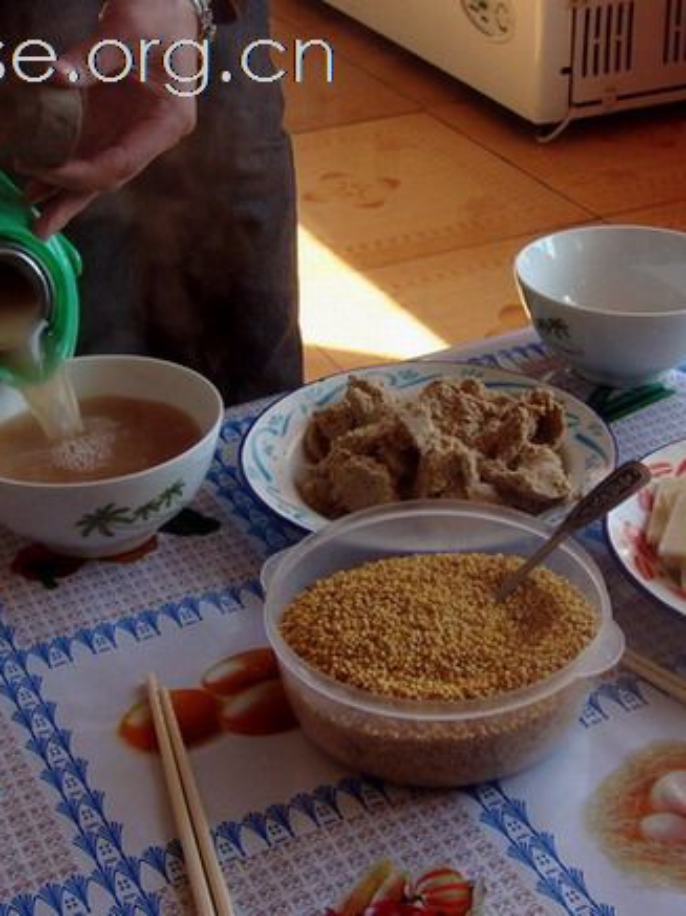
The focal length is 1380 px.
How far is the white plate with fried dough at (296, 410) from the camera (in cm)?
83.9
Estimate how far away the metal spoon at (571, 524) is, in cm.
73.4
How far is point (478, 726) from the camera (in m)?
0.662
